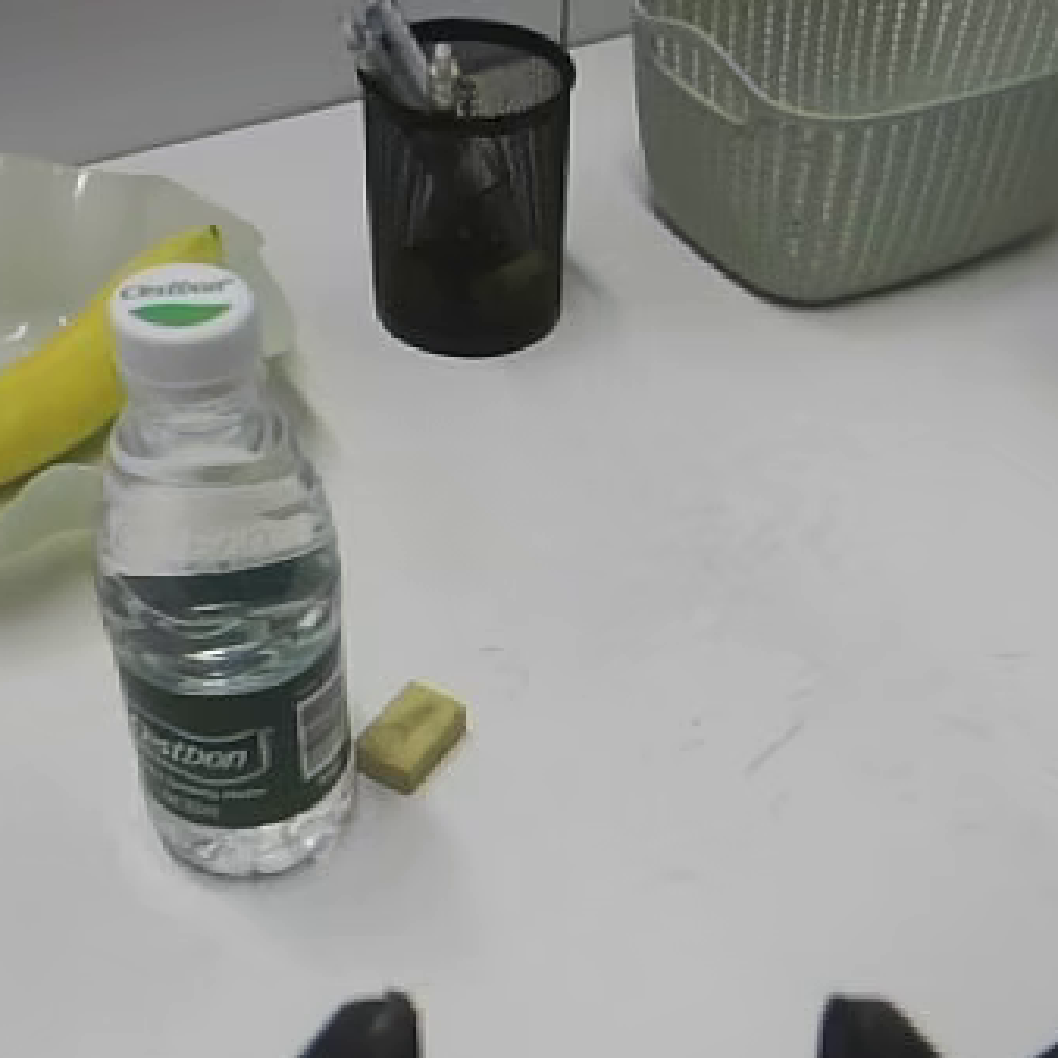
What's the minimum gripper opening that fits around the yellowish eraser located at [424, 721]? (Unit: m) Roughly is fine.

0.02

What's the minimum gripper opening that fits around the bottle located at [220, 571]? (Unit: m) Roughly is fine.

0.06

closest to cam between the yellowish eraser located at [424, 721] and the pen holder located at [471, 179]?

yellowish eraser

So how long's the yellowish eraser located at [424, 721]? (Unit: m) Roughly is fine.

0.03

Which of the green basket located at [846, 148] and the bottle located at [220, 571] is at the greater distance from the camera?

green basket

